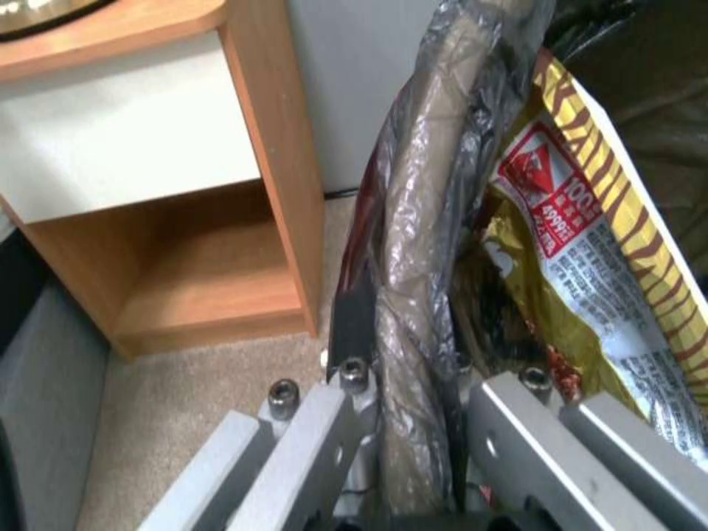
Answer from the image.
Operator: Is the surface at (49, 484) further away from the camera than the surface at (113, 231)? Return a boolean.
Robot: False
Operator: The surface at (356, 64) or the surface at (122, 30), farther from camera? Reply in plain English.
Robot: It would be the surface at (356, 64).
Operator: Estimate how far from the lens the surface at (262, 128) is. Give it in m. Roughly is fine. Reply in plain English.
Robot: Looks like 0.45 m.
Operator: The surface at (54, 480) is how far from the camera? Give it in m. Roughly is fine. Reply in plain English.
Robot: Looks like 0.54 m.
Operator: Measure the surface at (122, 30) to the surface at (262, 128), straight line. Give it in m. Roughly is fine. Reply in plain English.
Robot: About 0.16 m, straight-line.
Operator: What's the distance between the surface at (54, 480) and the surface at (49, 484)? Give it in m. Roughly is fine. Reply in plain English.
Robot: Close to 0.01 m.
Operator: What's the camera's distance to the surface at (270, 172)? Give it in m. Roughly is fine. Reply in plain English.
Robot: 0.46 m, roughly.
